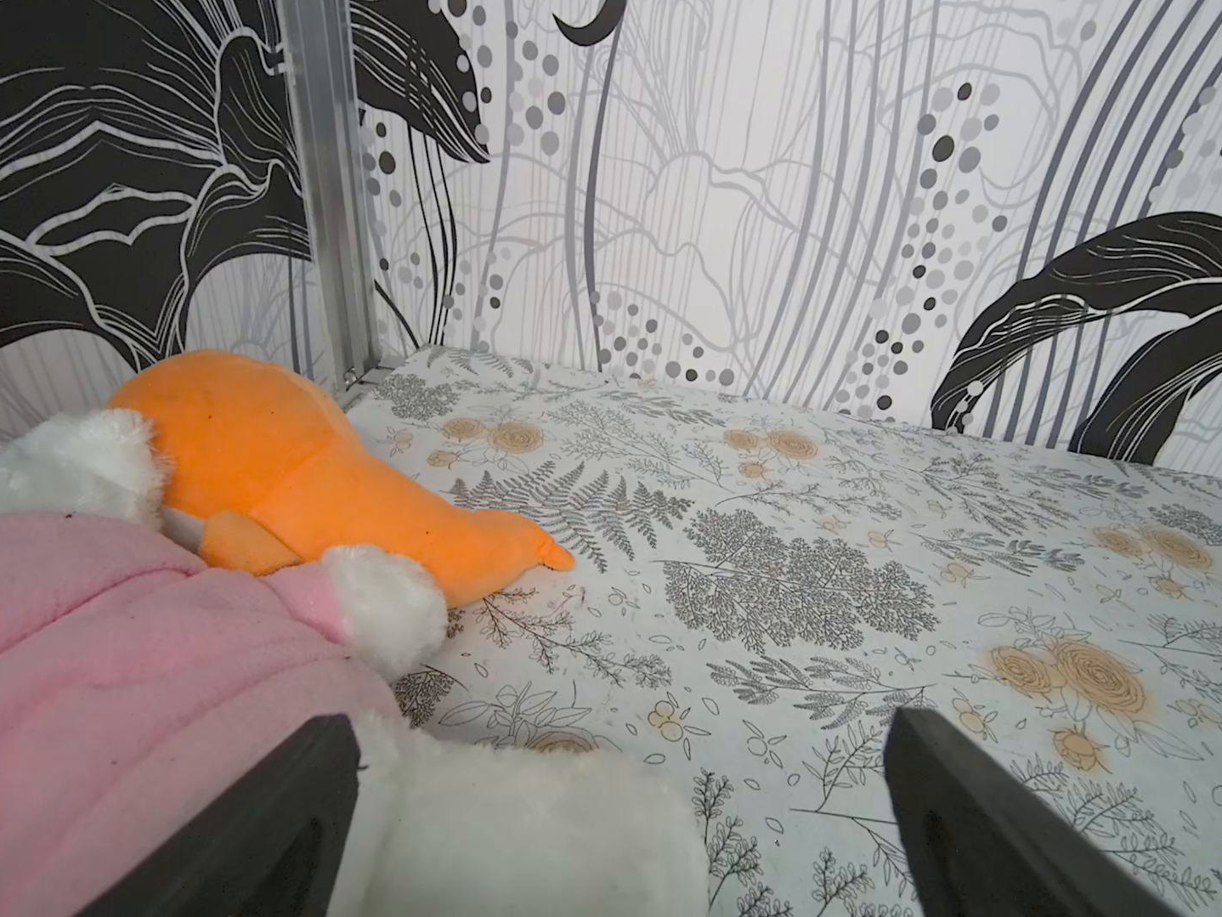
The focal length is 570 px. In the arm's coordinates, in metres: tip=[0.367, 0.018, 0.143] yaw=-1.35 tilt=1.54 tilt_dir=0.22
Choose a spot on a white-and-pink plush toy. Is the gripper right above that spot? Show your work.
White-and-pink plush toy: pixel (7, 648)
Where the gripper would land: below the picture
Error right in the picture ≈ -0.135 m
Error up in the picture ≈ 0.031 m
Picture right, in the arm's axes = (cos(yaw), sin(yaw)) = (cos(-1.35), sin(-1.35)) = (0.219, -0.976)
Picture up, in the arm's axes = (-sin(yaw), cos(yaw)) = (0.976, 0.219)
Move = error right × picture right + error up × picture up = -0.135 × (0.219, -0.976) + 0.031 × (0.976, 0.219) = (0.001, 0.139) m
New position = tip + move = (0.367, 0.018) + (0.001, 0.139) = (0.368, 0.157) m
Length of the move = √(0.001² + 0.139²) = 0.139 m
Lined up (within 0.02 m)? 0.139 ≥ 0.02, so no
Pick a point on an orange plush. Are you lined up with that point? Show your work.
Orange plush: pixel (315, 471)
Where the gripper would land: below the picture
Error right in the picture ≈ -0.123 m
Error up in the picture ≈ 0.151 m
Picture right, in the arm's axes = (cos(yaw), sin(yaw)) = (cos(-1.35), sin(-1.35)) = (0.219, -0.976)
Picture up, in the arm's axes = (-sin(yaw), cos(yaw)) = (0.976, 0.219)
Move = error right × picture right + error up × picture up = -0.123 × (0.219, -0.976) + 0.151 × (0.976, 0.219) = (0.120, 0.153) m
New position = tip + move = (0.367, 0.018) + (0.120, 0.153) = (0.487, 0.171) m
Length of the move = √(0.120² + 0.153²) = 0.194 m
Lined up (within 0.02 m)? 0.194 ≥ 0.02, so no
